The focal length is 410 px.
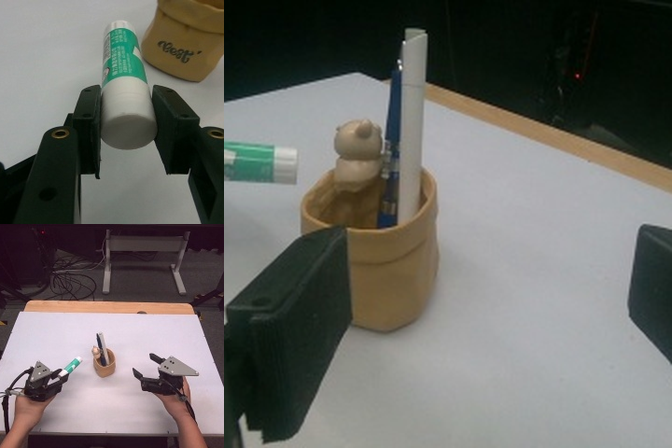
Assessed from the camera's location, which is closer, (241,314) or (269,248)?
(241,314)

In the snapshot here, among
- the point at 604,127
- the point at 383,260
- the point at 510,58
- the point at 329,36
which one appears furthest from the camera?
the point at 604,127

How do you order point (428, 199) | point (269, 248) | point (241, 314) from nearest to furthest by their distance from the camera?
point (241, 314), point (428, 199), point (269, 248)

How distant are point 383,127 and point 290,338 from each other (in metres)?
0.437

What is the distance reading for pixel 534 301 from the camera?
0.265 metres

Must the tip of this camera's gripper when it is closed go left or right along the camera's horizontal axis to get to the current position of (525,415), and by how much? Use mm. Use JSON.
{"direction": "right", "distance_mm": 30}

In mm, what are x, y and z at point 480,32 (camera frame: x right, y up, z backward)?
(113, 660, -1394)

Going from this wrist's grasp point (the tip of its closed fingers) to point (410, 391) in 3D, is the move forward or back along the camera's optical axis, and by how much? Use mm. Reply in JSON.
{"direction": "forward", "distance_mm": 96}

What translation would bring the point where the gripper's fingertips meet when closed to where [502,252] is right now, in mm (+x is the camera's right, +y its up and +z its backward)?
(32, -15, -191)

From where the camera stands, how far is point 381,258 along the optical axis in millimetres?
198

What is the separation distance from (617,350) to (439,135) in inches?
12.27

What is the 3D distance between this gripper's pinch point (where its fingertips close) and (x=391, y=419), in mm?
126

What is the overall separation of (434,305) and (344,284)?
0.562 feet

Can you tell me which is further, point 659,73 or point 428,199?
point 659,73

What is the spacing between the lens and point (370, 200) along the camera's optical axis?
25.2 cm

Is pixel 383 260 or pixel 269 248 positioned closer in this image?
pixel 383 260

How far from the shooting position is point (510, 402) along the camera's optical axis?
206mm

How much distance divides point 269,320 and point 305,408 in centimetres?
2.1

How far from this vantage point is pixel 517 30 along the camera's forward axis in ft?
4.568

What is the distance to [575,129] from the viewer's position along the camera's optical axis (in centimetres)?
211.2

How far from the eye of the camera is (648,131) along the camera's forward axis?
1.733 meters

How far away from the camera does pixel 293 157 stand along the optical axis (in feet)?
0.878

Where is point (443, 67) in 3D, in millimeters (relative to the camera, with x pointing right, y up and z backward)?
(-18, 587, -1525)

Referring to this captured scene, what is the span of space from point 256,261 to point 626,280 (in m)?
0.258

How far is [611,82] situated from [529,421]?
196.1 centimetres

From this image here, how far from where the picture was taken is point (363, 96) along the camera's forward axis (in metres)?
0.557

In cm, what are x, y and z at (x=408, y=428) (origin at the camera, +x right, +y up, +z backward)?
(-1.9, -9.7, -19.3)
